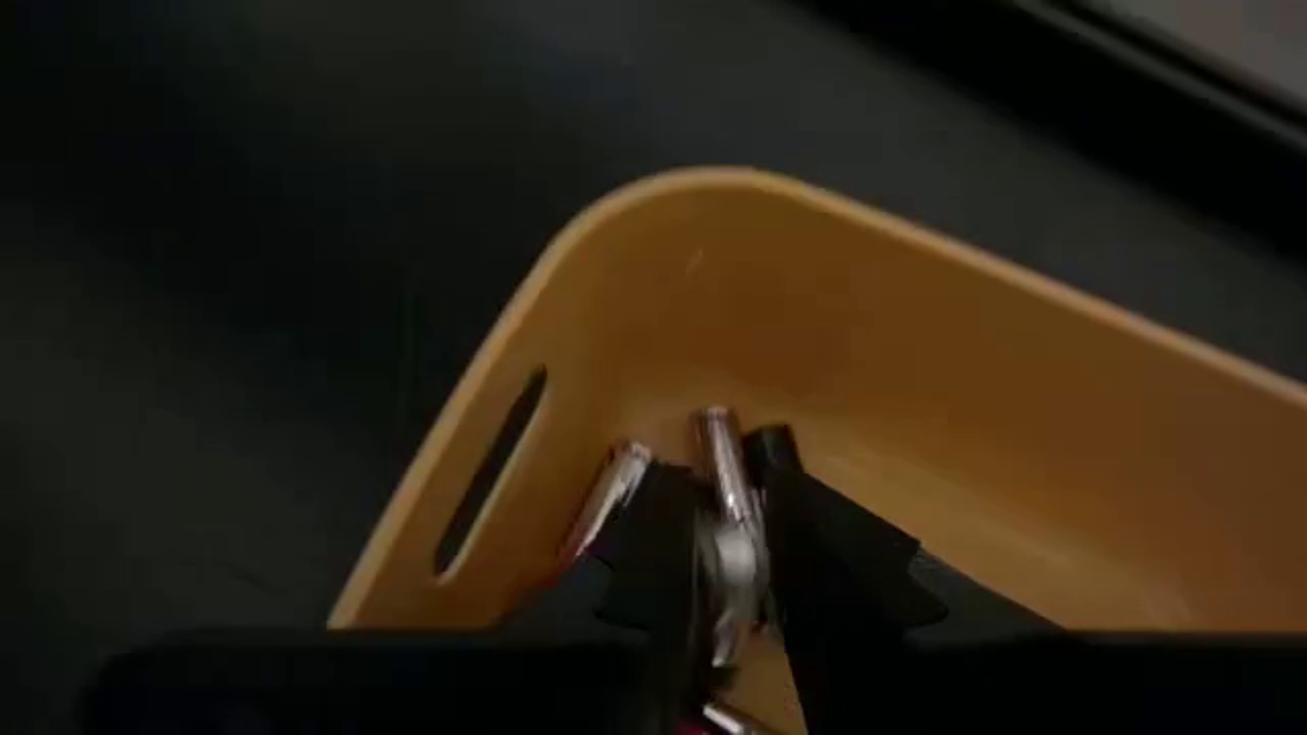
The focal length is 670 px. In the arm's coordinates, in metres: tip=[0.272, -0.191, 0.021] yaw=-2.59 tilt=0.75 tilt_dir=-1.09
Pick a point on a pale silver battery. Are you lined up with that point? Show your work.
Pale silver battery: at (723, 509)
Where the gripper would land, going straight down: (713, 496)
Gap right in the image ≈ 0.002 m
Gap up in the image ≈ -0.002 m
Image right, in the arm's axes = (cos(yaw), sin(yaw)) = (cos(-2.59), sin(-2.59)) = (-0.852, -0.524)
Image up, in the arm's axes = (-sin(yaw), cos(yaw)) = (0.524, -0.852)
Move = gap right * image right + gap up * image up = 0.002 * (-0.852, -0.524) + (-0.002) * (0.524, -0.852) = (-0.003, 0.001) m
New position = tip + move = (0.272, -0.191) + (-0.003, 0.001) = (0.269, -0.190) m
Distance to move = sqrt((-0.003)^2 + 0.001^2) = 0.003 m
Lined up (within 0.02 m)? 0.003 < 0.02, so yes
